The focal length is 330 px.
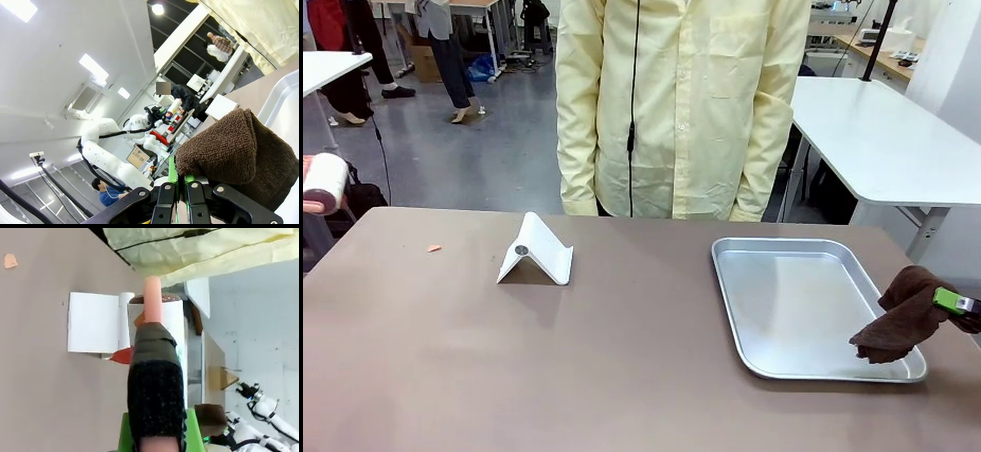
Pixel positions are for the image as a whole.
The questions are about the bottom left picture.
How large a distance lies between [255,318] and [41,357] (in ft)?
12.412

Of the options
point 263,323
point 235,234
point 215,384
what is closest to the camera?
point 235,234

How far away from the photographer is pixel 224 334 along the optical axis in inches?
158.54

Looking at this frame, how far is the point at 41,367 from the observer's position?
1.530 feet

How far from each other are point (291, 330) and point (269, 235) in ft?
10.889

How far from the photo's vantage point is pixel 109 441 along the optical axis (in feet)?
2.127

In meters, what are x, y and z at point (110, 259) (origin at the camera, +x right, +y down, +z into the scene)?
(-0.084, -0.176, 0.706)

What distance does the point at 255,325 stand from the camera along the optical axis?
3.924 meters

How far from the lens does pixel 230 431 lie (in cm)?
122.6

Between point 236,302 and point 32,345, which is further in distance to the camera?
point 236,302

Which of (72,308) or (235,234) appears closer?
(72,308)

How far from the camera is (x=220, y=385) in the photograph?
2.307 metres

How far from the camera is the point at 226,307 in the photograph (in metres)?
4.093

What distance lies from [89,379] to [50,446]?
6.25 inches

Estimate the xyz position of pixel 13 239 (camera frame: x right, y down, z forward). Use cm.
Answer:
(-18.8, -13.9, 41.7)

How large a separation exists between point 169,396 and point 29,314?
386mm

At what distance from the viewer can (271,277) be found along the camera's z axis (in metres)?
3.844
